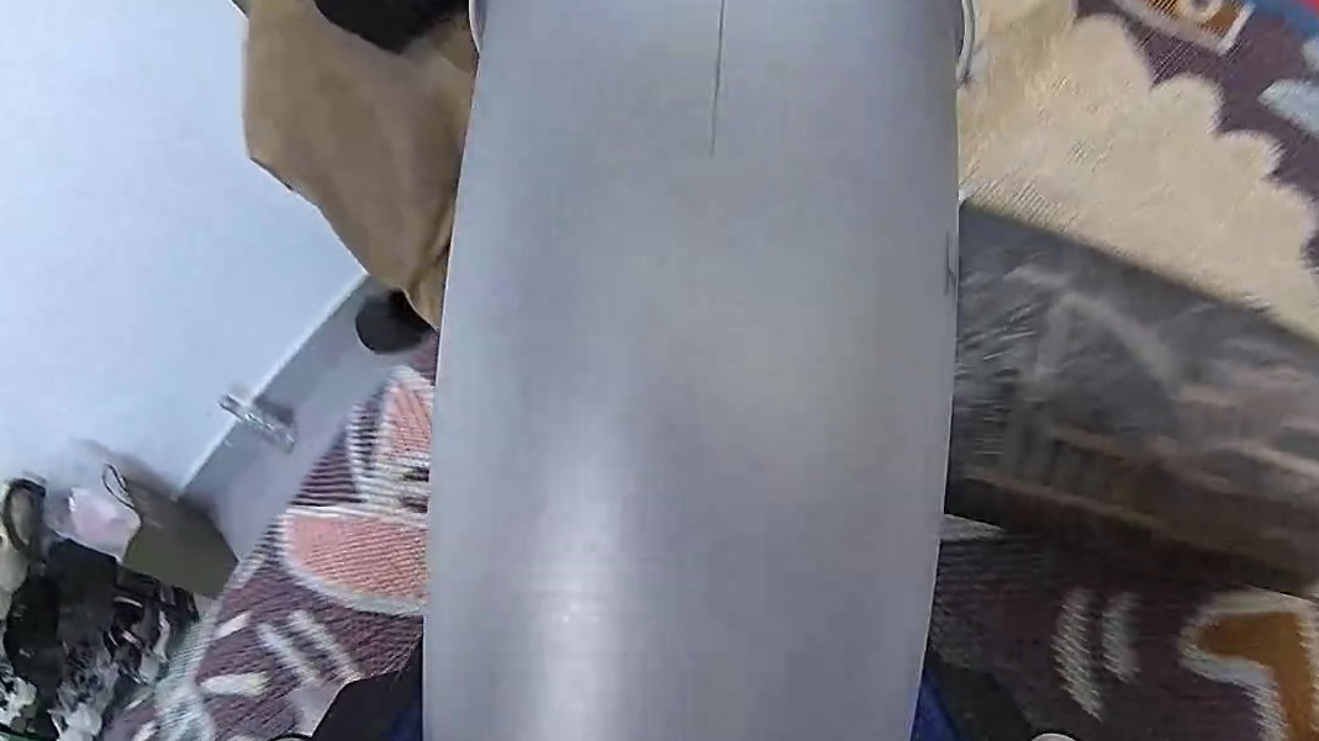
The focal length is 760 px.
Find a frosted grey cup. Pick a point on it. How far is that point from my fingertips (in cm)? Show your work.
Where the fingertips would meet: at (666, 613), depth ≈ 13.1 cm
Frosted grey cup: at (694, 416), depth ≈ 8.1 cm
Ahead = object depth - fingertip depth = 8.1 - 13.1 = -5.0 cm
Right of the fingertips ≈ 0.3 cm
Down from the fingertips ≈ -3.5 cm
Distance = sqrt(ahead^2 + right^2 + down^2) = sqrt((-5.0)^2 + 0.3^2 + (-3.5)^2) = 6.1 cm
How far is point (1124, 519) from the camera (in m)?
0.16
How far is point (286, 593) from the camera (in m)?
0.28
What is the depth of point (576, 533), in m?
0.08
